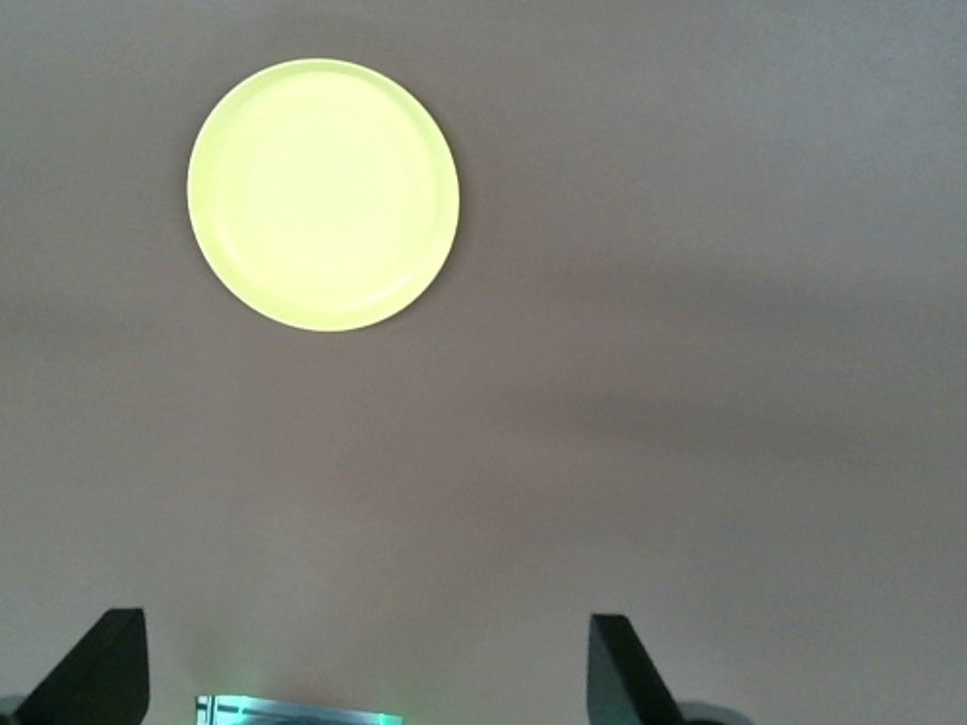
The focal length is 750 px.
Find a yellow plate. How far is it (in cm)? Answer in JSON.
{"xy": [324, 187], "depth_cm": 52.5}
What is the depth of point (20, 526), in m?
0.628
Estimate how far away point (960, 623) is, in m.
0.671
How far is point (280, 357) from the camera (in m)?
0.574
